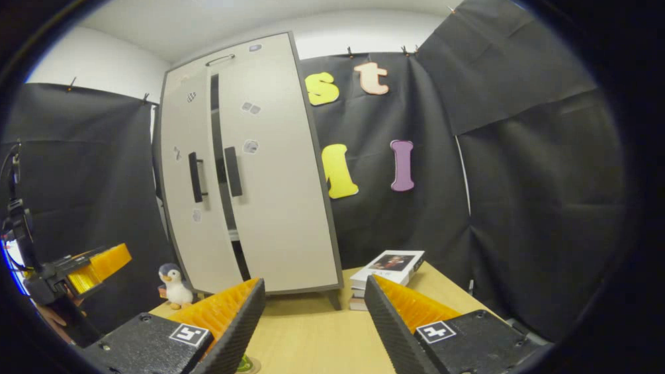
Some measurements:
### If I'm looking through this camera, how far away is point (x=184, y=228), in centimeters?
54.1cm.

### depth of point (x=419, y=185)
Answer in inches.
I'd estimate 41.9in.

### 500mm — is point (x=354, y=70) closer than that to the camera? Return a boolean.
false

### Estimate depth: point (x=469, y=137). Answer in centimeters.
About 90.5cm from the camera.

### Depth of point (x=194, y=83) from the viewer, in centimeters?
The depth is 51.9cm.

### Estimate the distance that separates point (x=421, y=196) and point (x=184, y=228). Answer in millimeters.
I get 1087mm.

